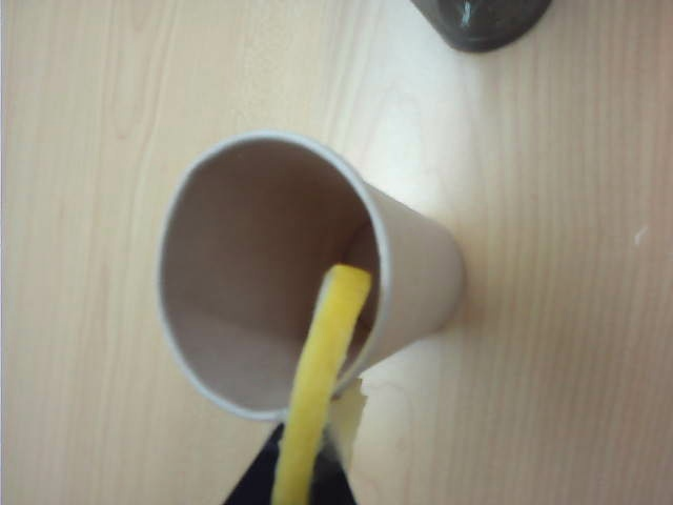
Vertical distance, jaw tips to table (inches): 4.3
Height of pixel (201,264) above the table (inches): 3.8
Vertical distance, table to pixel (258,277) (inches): 3.0
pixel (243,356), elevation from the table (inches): 3.5
